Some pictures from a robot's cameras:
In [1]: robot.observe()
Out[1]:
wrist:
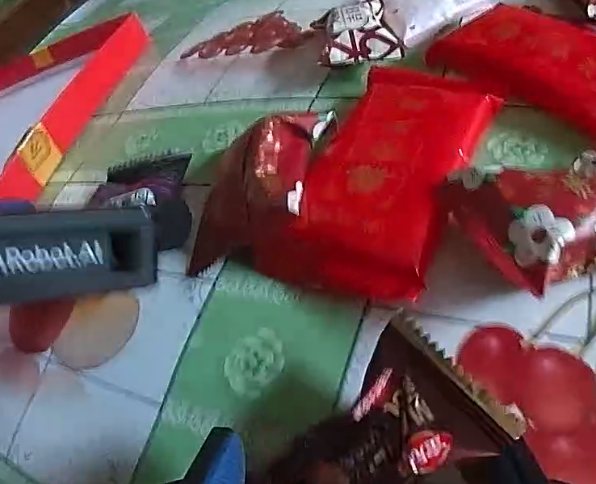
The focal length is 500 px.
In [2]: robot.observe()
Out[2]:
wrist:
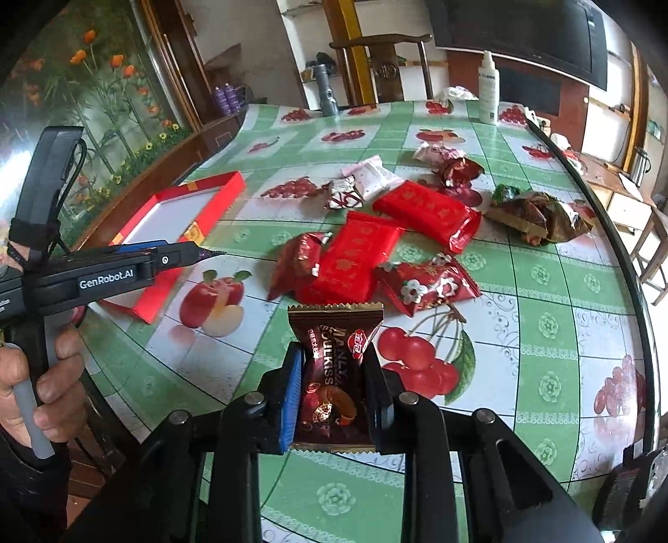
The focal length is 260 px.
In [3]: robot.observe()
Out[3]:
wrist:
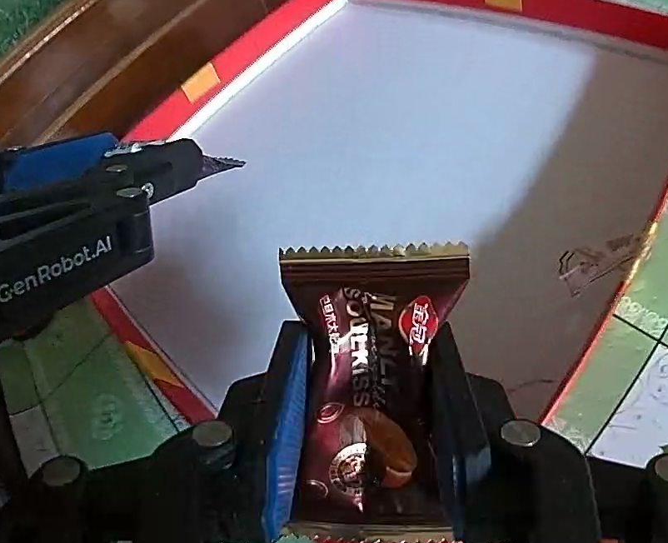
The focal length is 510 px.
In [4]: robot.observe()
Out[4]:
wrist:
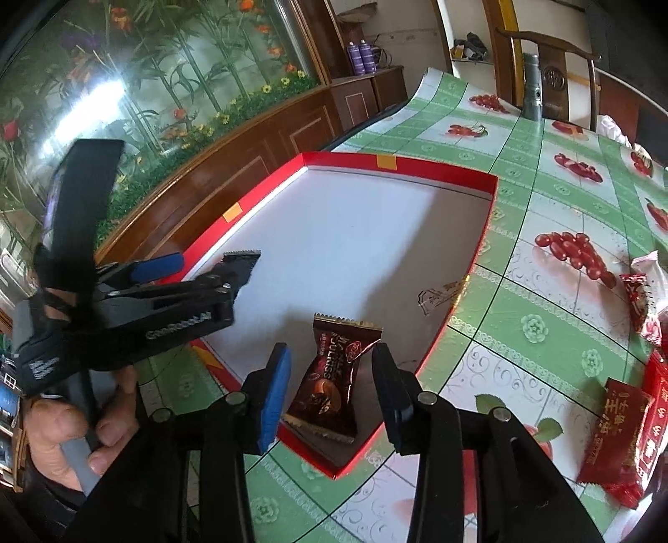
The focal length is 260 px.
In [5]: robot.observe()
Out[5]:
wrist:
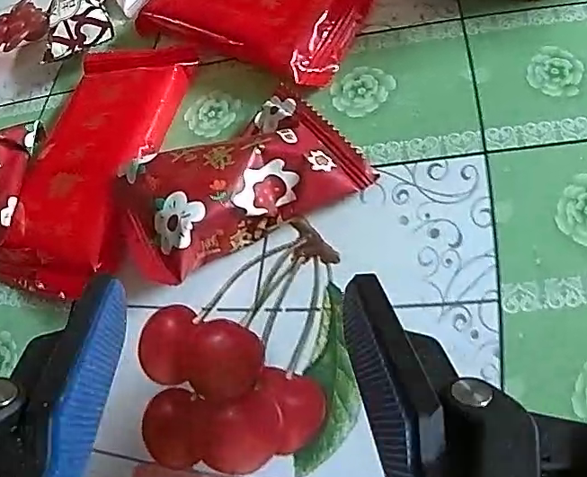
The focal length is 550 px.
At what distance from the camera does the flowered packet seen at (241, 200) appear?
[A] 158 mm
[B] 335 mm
A
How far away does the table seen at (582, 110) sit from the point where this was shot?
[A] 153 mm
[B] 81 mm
A
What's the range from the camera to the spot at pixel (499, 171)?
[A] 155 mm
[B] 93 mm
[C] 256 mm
A
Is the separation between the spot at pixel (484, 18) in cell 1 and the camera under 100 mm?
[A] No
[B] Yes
A
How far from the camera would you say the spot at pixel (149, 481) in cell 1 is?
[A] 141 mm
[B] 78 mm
A
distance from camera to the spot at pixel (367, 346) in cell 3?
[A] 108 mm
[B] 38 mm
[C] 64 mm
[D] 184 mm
A
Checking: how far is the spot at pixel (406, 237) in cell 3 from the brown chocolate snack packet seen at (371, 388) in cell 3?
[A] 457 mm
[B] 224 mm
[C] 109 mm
C
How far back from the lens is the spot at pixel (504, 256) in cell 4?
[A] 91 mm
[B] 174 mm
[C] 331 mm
B
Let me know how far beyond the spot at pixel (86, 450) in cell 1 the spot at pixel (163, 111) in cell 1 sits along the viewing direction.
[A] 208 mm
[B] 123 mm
B
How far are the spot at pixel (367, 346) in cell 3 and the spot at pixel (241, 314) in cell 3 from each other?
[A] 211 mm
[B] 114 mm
B
